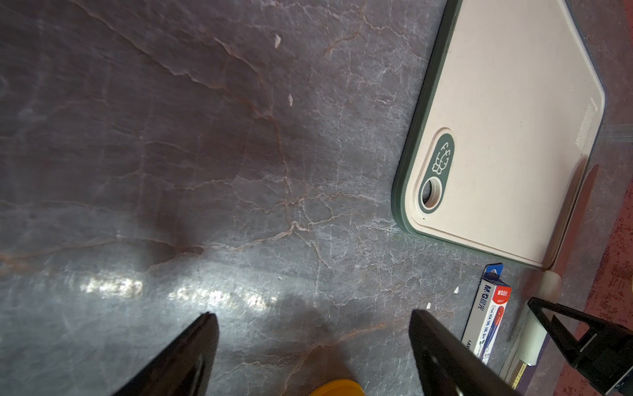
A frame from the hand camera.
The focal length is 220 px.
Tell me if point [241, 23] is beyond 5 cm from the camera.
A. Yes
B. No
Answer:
A.
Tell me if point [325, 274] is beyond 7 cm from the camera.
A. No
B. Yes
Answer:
B.
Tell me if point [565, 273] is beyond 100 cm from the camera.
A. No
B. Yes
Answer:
A.
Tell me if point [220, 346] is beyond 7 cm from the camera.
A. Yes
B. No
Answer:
A.
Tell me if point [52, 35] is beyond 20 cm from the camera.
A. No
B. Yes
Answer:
A.
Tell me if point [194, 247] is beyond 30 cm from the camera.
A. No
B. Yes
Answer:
A.
